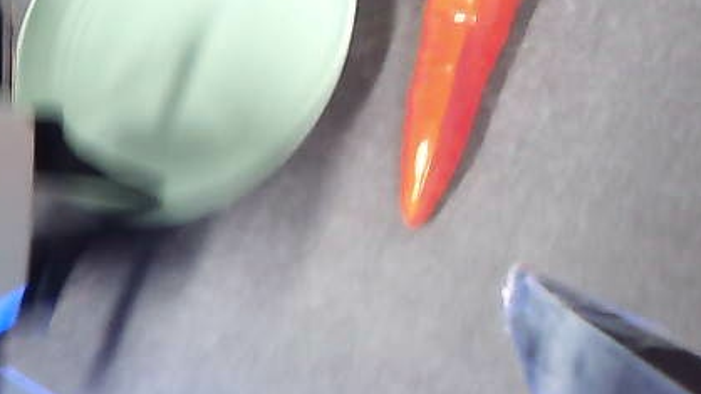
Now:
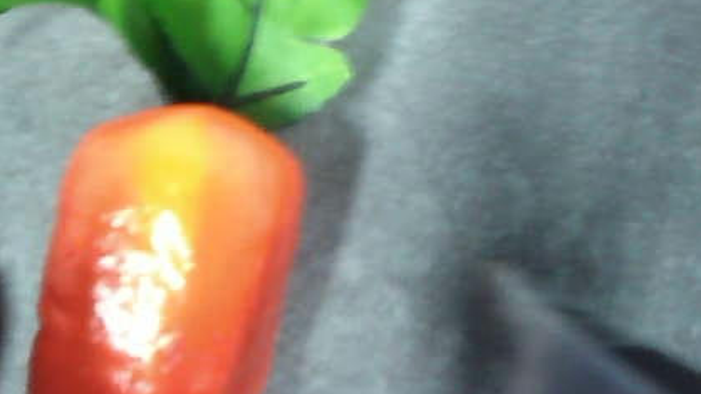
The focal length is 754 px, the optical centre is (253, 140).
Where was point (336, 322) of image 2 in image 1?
[543, 11]
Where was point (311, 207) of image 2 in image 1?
out of view
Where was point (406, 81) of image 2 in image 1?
out of view
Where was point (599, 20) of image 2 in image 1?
out of view
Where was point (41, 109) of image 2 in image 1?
out of view
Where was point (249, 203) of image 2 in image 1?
out of view
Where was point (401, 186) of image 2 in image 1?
out of view
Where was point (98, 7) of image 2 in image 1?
out of view
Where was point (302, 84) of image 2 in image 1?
out of view
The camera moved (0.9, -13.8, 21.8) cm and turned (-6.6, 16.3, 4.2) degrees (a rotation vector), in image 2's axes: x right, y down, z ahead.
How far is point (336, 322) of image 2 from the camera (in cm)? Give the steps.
Match in image 1: (543, 11)
Lens distortion: small
With the camera's turn undone = (543, 11) rotated by (6.6, -16.3, -4.2) degrees = (307, -83)
Shift in y = -83 − 322 = -405 px
Pixels from centre = -83 − 140 = -223 px
Depth = (focal length × move down − pixels from centre × move ahead) ÷ shift = (754 × (-13.8) − (-223) × 21.8) ÷ (-405) = (-10405.2 − (-4861.4)) ÷ (-405) = -5543.8 ÷ (-405) = 13.7 cm
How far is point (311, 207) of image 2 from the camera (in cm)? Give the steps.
Match in image 1: out of view, so can't triangulate
Depth by eye ≈ 14.2 cm
